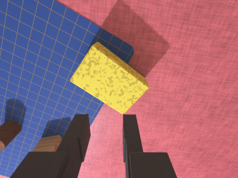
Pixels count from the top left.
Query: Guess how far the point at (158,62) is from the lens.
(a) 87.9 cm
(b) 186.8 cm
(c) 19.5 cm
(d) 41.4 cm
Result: c
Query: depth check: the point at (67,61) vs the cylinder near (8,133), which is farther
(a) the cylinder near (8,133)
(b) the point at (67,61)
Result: a
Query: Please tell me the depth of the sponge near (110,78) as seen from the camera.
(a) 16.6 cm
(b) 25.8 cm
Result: a
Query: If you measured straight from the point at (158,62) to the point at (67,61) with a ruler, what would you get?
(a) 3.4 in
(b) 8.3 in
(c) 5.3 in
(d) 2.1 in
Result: c
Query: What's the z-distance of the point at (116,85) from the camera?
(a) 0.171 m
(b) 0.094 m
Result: a
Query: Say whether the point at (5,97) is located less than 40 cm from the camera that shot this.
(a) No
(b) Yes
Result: b
